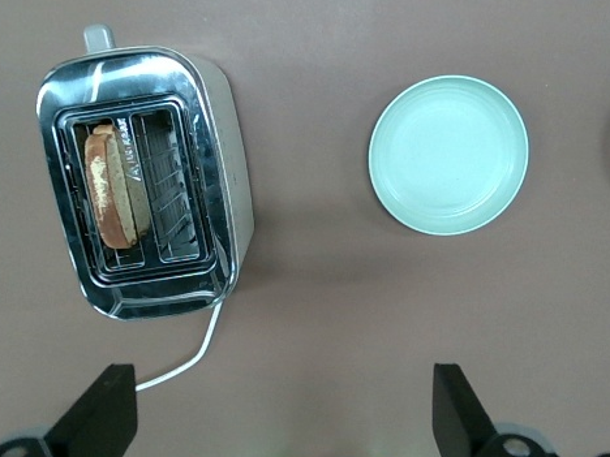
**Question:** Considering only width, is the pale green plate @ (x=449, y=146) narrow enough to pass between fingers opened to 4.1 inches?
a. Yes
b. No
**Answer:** b

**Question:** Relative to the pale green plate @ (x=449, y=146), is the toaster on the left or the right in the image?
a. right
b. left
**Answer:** b

